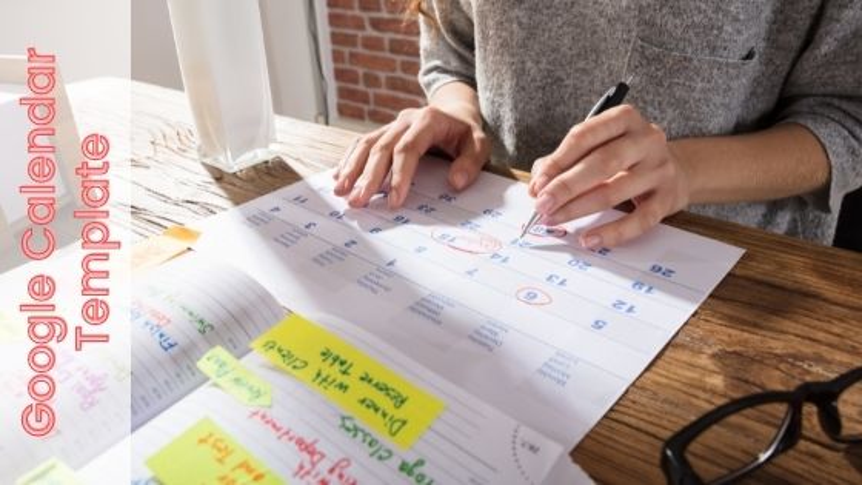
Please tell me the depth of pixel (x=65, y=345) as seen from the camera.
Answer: 433 millimetres.
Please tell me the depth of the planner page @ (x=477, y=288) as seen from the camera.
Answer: 502 millimetres.
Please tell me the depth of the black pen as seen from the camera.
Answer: 606 millimetres.
